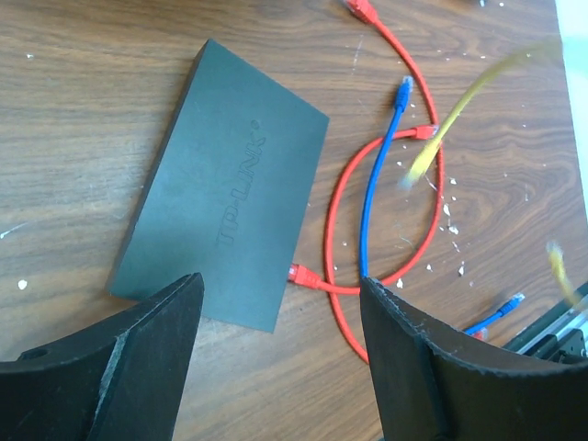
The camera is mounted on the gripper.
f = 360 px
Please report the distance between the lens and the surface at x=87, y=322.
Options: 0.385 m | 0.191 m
0.191 m

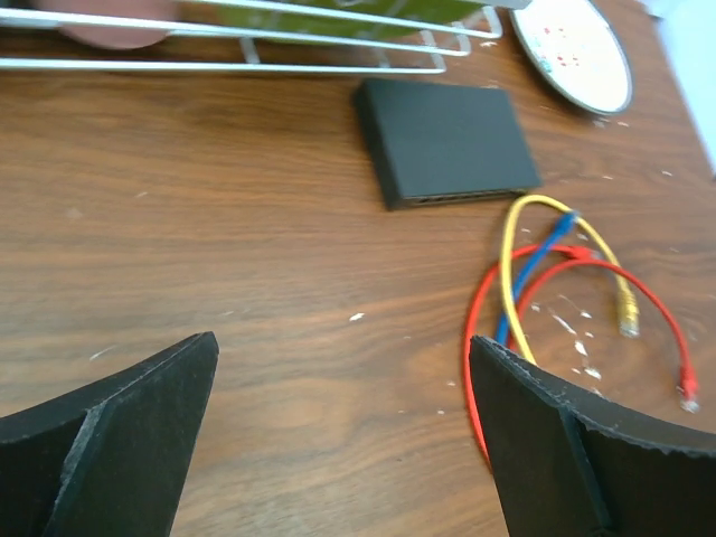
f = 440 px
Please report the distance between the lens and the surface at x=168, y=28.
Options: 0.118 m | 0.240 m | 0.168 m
0.240 m

